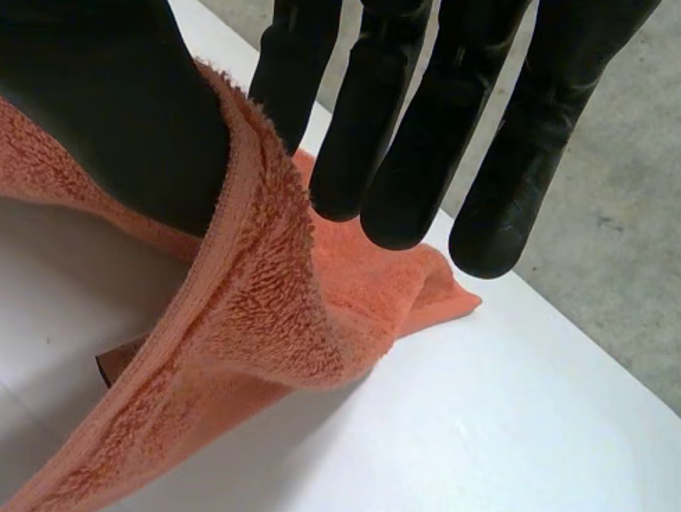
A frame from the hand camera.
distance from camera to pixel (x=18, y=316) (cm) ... 19.1
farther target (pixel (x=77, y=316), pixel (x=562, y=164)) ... pixel (x=562, y=164)
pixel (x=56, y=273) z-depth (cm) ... 21.7
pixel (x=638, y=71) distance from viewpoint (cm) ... 55.7
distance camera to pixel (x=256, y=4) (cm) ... 67.9
